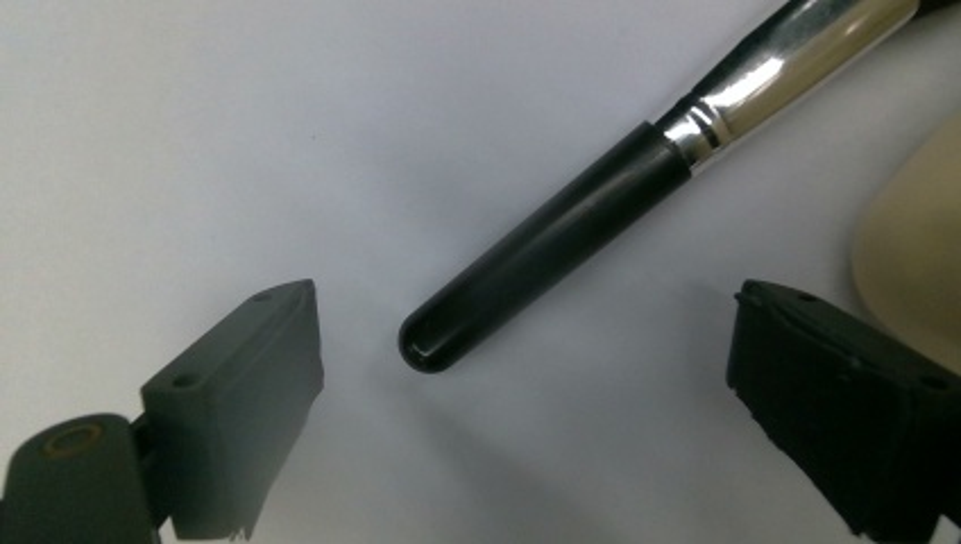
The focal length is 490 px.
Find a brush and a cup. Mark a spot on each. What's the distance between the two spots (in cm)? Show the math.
Brush: at (545, 241), depth: about 11.1 cm
Cup: at (914, 241), depth: about 9.2 cm
Offset across the image: about 6.7 cm
Depth offset = 11.1 - 9.2 = 1.9 cm
Total distance = sqrt(offset across the image^2 + depth offset^2) = sqrt(6.7^2 + 1.9^2) = 7.0 cm
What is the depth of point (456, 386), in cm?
13.4
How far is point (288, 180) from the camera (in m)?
0.138
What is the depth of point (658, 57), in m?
0.117
